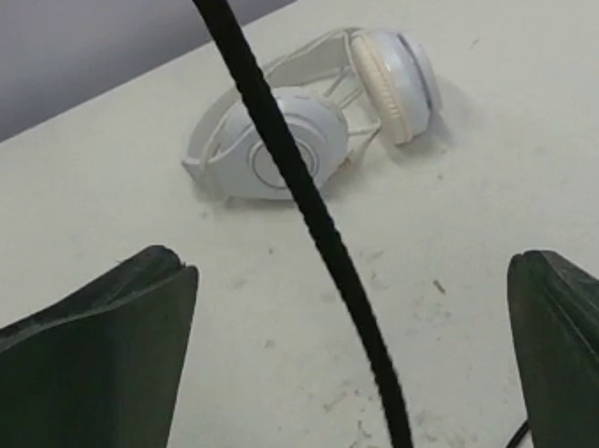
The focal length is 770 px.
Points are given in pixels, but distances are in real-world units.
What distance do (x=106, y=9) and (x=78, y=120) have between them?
0.367 feet

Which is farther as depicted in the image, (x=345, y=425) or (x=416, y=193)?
(x=416, y=193)

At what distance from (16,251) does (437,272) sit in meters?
0.331

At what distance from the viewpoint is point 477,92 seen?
1.946ft

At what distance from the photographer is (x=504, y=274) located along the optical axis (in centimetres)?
46.9

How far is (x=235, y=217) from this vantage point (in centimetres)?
57.2

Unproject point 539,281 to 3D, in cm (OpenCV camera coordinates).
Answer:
(4.1, 1.0, 12.9)

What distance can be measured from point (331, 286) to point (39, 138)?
1.170ft

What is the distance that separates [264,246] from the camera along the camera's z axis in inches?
21.47

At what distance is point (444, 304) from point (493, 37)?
27.9 centimetres

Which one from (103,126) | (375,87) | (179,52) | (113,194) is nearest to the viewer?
(375,87)

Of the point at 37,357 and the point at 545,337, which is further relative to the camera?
the point at 545,337

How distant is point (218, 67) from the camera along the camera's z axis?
2.355ft

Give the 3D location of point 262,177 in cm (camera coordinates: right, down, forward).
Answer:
(-2.5, -3.3, 54.1)

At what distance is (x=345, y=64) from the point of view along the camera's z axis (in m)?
0.642

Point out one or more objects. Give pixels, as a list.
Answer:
- cable (301, 171)

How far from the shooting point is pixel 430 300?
0.471m

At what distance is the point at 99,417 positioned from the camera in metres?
0.107
